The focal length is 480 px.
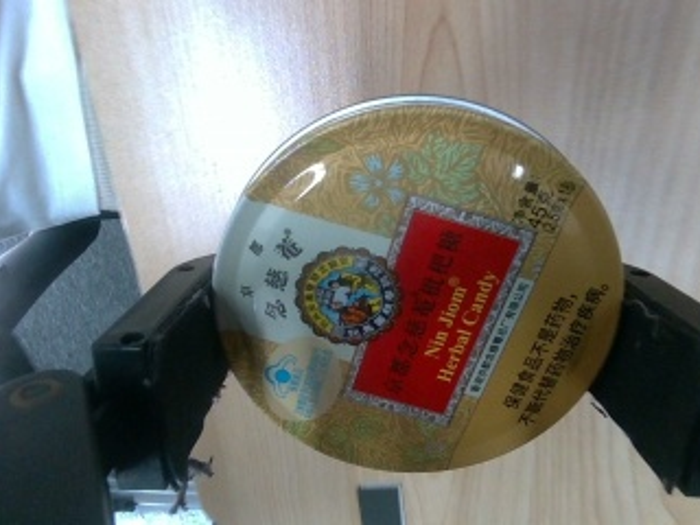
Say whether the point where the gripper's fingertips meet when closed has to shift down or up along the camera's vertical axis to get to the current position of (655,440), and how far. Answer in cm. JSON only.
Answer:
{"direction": "down", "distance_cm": 2.2}

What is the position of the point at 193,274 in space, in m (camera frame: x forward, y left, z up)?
(0.090, 0.030, -0.002)

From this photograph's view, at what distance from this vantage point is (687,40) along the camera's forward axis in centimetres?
15.4

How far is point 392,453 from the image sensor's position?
91 mm

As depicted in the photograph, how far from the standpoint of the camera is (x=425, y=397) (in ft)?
0.283

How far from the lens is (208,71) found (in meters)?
0.168

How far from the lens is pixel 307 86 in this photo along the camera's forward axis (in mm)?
168

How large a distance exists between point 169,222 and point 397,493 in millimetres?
172

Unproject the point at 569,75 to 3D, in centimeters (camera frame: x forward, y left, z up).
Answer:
(16.1, -7.5, 6.4)

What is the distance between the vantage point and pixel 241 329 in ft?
0.280

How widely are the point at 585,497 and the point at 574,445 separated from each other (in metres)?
0.036

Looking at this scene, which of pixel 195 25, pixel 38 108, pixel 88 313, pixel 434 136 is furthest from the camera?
pixel 88 313

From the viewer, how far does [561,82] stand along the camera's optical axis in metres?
0.162

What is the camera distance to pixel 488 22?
0.512 feet

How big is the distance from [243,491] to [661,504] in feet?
0.694

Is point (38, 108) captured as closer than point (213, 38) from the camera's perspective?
No

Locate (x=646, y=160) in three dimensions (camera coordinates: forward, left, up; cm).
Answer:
(16.9, -10.7, 3.7)

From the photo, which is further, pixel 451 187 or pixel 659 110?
pixel 659 110

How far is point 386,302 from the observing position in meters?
0.080

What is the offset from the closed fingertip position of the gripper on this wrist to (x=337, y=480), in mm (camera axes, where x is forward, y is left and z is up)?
(127, 16, -104)

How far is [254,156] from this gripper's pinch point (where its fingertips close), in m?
0.093

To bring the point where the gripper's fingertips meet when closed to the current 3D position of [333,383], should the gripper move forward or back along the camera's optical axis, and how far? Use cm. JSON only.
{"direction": "back", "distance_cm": 2.5}

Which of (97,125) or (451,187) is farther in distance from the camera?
(97,125)

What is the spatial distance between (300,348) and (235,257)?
20 mm

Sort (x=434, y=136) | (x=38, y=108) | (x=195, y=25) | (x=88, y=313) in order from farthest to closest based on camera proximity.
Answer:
1. (x=88, y=313)
2. (x=38, y=108)
3. (x=195, y=25)
4. (x=434, y=136)

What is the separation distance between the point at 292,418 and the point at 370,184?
47 mm

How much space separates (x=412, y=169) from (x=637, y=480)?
238mm
